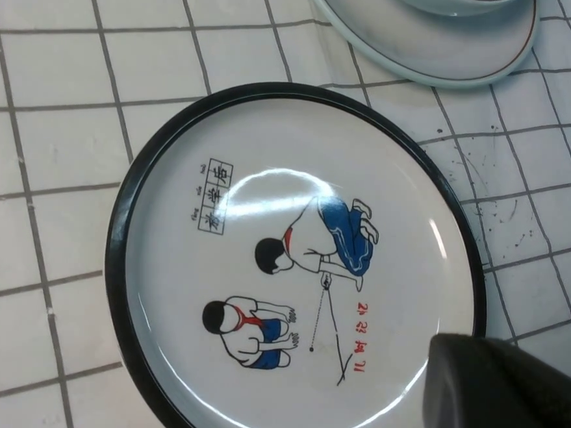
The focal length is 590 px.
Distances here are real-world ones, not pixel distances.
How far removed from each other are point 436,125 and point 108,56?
190 millimetres

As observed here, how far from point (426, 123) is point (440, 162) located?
0.03 metres

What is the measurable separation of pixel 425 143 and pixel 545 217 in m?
0.09

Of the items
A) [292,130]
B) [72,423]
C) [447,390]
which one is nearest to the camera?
[447,390]

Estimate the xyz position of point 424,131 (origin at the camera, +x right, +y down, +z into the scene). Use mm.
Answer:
(81, -48, 349)

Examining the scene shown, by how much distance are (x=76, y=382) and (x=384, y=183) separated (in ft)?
0.59

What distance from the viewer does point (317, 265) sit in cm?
29.0

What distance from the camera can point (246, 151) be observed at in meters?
0.29

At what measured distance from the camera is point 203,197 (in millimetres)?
273

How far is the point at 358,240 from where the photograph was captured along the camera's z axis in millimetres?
303

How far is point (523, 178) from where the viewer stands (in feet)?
1.22

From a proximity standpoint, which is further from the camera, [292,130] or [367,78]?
[367,78]

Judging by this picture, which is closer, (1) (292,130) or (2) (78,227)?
(2) (78,227)

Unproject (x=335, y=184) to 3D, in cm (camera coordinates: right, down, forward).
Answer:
(2.6, -1.5, 30.6)

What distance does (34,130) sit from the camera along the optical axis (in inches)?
10.06

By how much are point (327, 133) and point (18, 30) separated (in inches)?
6.14

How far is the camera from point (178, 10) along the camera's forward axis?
0.30 m

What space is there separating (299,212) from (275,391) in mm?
88

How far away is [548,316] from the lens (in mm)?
348

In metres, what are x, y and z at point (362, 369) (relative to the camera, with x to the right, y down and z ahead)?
(0.037, 0.075, 0.283)

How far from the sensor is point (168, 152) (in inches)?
10.27

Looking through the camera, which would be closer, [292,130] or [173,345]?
[173,345]

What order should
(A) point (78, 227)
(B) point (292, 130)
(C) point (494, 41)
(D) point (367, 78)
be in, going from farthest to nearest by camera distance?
(C) point (494, 41)
(D) point (367, 78)
(B) point (292, 130)
(A) point (78, 227)
